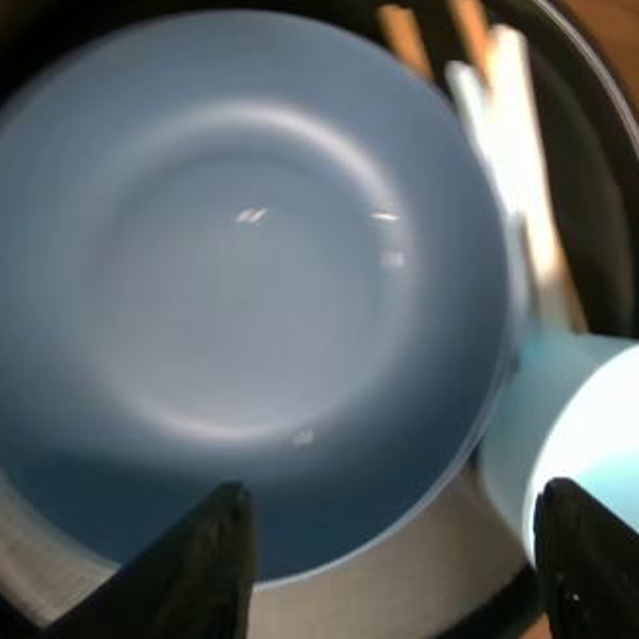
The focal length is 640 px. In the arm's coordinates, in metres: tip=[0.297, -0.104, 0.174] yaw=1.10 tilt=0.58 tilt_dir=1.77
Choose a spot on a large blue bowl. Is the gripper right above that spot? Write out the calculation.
Large blue bowl: pixel (212, 313)
Spot straight below the gripper: (191, 328)
Gap right in the image ≈ 0.008 m
Gap up in the image ≈ 0.005 m
Image right, in the arm's axes = (cos(yaw), sin(yaw)) = (cos(1.10), sin(1.10)) = (0.454, 0.891)
Image up, in the arm's axes = (-sin(yaw), cos(yaw)) = (-0.891, 0.454)
Move = gap right * image right + gap up * image up = 0.008 * (0.454, 0.891) + 0.005 * (-0.891, 0.454) = (-0.001, 0.009) m
New position = tip + move = (0.297, -0.104) + (-0.001, 0.009) = (0.296, -0.095) m
Distance to move = sqrt((-0.001)^2 + 0.009^2) = 0.009 m
Lined up (within 0.02 m)? 0.009 < 0.02, so yes
